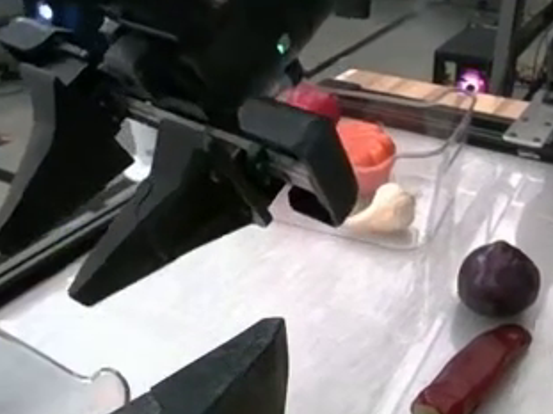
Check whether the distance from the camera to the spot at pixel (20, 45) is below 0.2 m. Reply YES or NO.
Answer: NO
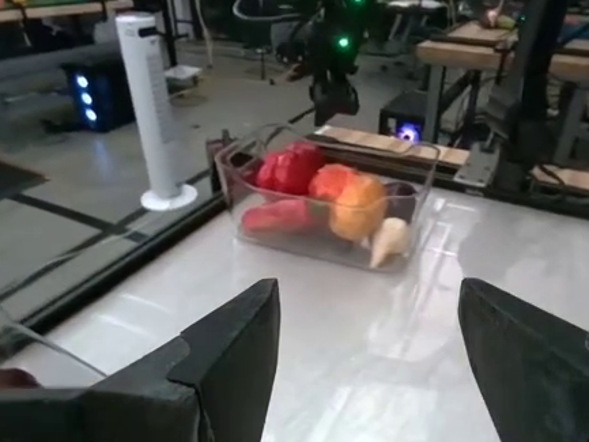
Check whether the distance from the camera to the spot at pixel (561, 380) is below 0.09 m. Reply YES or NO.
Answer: YES
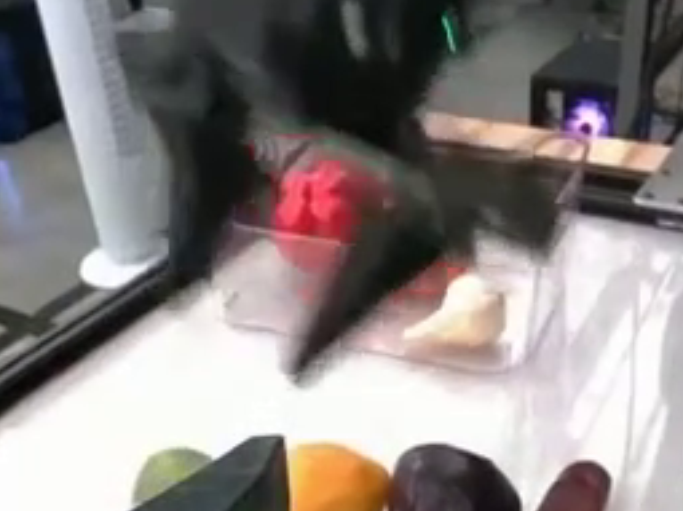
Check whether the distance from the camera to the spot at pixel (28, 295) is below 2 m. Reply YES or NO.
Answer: NO
